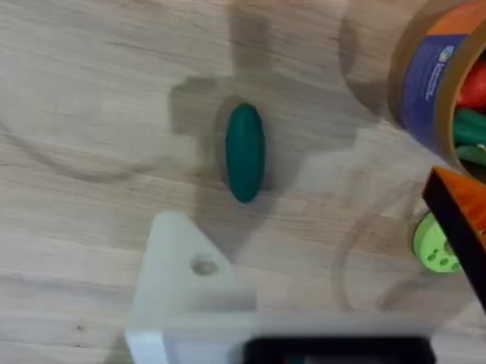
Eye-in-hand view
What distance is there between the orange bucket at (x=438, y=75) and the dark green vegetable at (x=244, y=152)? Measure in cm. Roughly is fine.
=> 15 cm
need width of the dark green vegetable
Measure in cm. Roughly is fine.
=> 4 cm
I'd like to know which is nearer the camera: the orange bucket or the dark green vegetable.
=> the orange bucket
